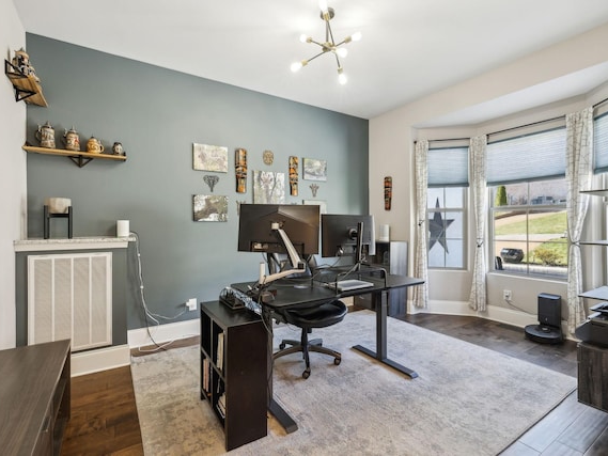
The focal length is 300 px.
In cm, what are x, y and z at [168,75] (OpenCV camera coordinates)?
(-149, -167, 319)

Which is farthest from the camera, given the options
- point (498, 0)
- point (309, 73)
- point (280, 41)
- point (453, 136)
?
point (453, 136)

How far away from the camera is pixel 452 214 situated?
4.40 meters

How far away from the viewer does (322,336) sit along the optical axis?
327 cm

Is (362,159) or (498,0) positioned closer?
(498,0)

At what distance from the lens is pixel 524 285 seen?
3.74 m

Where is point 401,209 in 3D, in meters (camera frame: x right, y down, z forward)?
(1.44, -0.27, 4.48)

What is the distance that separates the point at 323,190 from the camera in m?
4.46

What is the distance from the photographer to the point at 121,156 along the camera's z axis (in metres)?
2.82

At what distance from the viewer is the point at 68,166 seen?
8.85 feet

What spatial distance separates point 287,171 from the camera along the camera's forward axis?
4084mm

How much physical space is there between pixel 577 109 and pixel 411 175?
182cm

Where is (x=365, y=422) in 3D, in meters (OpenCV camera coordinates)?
(0.39, 1.23, 1.89)

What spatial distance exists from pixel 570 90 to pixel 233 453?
438 cm

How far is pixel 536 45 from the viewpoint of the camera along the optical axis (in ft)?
9.56

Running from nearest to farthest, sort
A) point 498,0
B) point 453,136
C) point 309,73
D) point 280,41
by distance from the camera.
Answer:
1. point 498,0
2. point 280,41
3. point 309,73
4. point 453,136

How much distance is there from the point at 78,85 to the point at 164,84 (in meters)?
0.78

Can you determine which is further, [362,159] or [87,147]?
[362,159]

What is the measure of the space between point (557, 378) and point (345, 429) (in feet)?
6.24

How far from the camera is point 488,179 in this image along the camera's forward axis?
160 inches

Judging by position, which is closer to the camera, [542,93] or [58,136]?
[58,136]

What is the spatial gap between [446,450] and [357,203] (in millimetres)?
3577

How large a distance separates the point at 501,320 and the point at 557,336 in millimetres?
740
